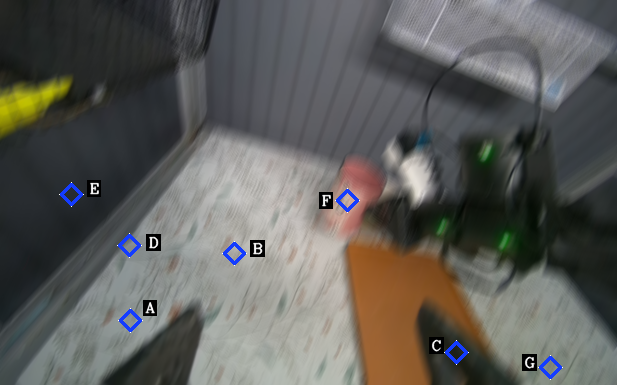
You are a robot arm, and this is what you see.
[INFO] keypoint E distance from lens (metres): 0.339
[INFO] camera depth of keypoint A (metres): 0.298
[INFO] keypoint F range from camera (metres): 0.395
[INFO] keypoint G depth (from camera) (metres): 0.433
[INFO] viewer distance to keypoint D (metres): 0.360
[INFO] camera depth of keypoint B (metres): 0.404
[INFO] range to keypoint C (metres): 0.070
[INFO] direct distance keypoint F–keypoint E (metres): 0.447
